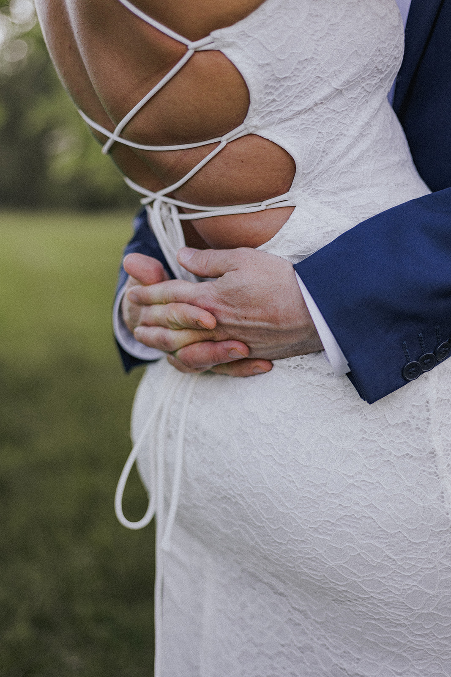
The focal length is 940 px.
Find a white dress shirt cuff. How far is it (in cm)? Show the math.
Location: (324, 334)
Endpoints: (296, 273), (343, 374)
Span in the image = √((343 - 296)² + (374 - 273)²) = 111 px
Actual span ≈ 10.0 cm
Distance from the camera = focal length · actual span / span in the image = 940 · 10.0 / 111 = 84.7 cm
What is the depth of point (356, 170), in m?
0.87
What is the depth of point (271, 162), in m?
0.85
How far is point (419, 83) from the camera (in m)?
0.91
